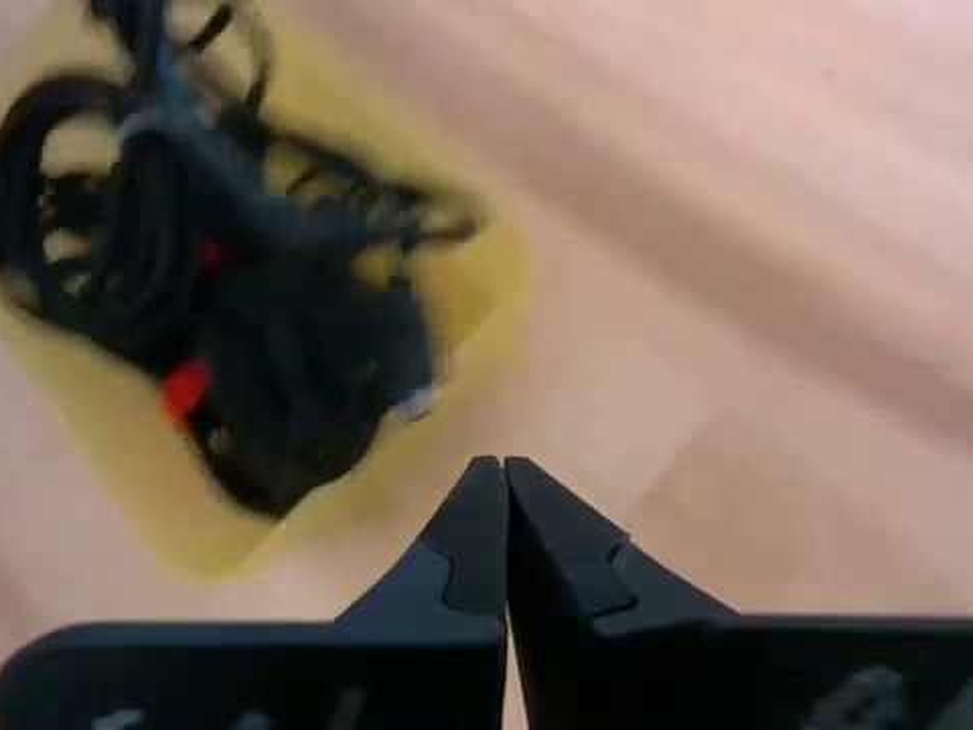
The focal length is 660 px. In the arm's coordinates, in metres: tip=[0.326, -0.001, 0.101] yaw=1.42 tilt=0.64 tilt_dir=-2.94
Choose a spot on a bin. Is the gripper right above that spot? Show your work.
Bin: at (479, 274)
Going straight down, the gripper lands at: (562, 506)
Offset right in the picture: about -0.027 m
Offset up in the picture: about 0.083 m
Picture right, in the arm's axes = (cos(yaw), sin(yaw)) = (cos(1.42), sin(1.42)) = (0.150, 0.989)
Picture up, in the arm's axes = (-sin(yaw), cos(yaw)) = (-0.989, 0.150)
Move = offset right * picture right + offset up * picture up = -0.027 * (0.150, 0.989) + 0.083 * (-0.989, 0.150) = (-0.086, -0.014) m
Goal = tip + move = (0.326, -0.001) + (-0.086, -0.014) = (0.240, -0.015) m
Length of the move = sqrt((-0.086)^2 + (-0.014)^2) = 0.087 m
Lined up (within 0.02 m)? 0.087 >= 0.02, so no
